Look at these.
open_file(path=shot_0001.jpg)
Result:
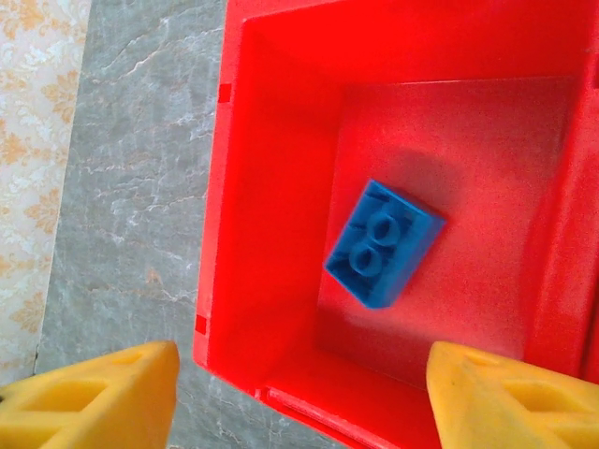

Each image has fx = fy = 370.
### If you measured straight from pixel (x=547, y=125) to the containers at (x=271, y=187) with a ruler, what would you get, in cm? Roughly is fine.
11

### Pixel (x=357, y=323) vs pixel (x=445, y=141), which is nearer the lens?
pixel (x=445, y=141)

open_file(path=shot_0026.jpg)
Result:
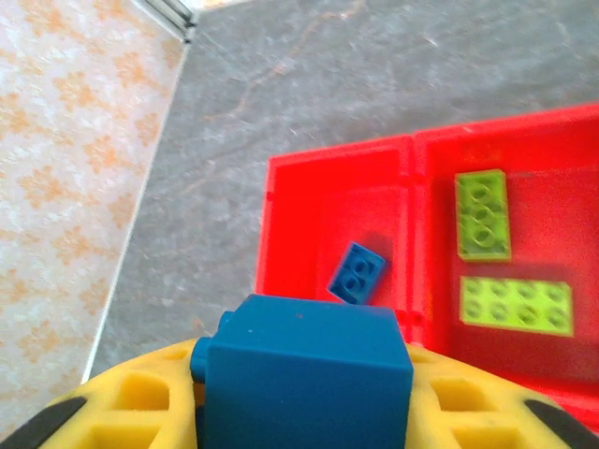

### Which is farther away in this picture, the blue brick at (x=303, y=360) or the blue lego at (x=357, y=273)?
blue lego

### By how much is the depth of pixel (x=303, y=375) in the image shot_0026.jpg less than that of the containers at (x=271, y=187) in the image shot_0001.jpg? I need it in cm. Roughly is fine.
9

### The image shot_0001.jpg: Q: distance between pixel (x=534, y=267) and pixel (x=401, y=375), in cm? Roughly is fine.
8

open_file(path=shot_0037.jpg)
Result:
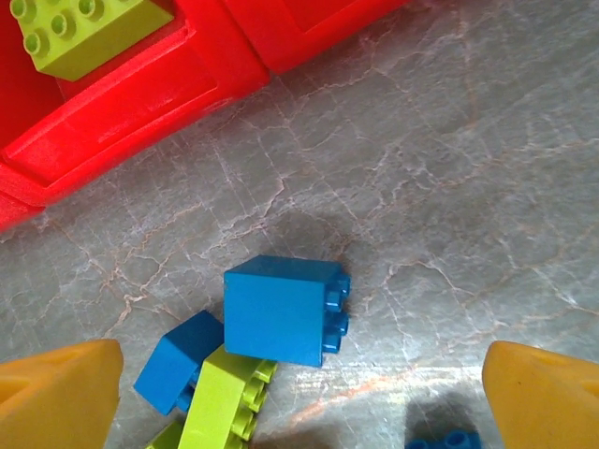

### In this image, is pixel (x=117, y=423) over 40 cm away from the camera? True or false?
false

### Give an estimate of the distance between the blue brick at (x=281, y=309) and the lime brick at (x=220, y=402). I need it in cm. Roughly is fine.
5

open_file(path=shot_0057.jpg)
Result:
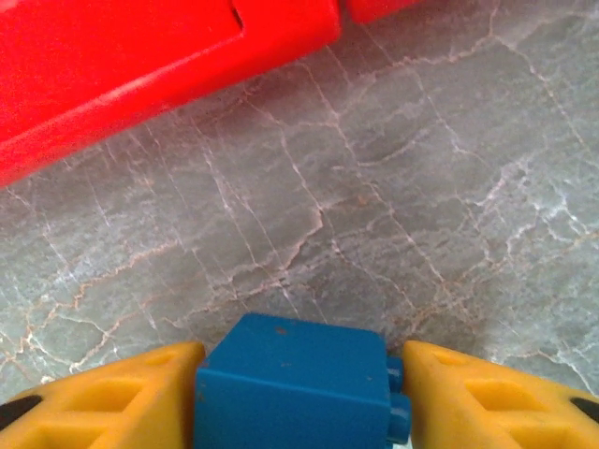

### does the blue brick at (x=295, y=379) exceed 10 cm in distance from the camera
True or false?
false

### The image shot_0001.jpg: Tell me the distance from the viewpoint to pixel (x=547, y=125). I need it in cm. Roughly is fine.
14

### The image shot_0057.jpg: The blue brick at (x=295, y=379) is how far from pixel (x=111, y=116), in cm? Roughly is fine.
6

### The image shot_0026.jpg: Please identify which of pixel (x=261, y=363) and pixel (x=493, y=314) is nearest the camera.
pixel (x=261, y=363)

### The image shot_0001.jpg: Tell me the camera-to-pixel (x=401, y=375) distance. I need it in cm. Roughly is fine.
18

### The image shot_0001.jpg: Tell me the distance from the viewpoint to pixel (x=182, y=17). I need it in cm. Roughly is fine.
27

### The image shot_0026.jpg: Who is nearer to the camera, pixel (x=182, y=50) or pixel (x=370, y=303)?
pixel (x=370, y=303)

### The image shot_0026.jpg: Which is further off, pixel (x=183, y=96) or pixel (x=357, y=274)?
pixel (x=183, y=96)

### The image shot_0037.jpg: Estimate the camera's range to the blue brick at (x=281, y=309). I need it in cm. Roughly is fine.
13

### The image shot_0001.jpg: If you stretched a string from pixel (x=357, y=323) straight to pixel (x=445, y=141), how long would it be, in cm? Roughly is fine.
10

